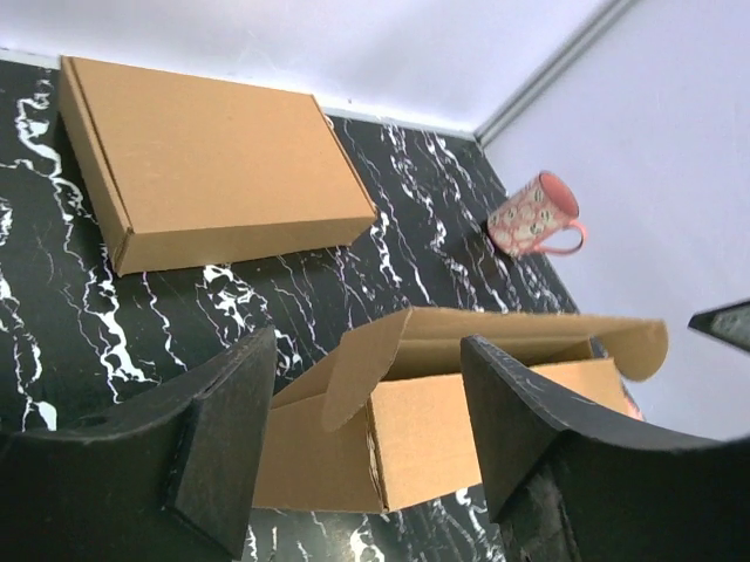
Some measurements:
the box at pixel (204, 170) physical width	10.4 inches
farther target (the pink mug at pixel (543, 210), the box at pixel (204, 170))	the pink mug
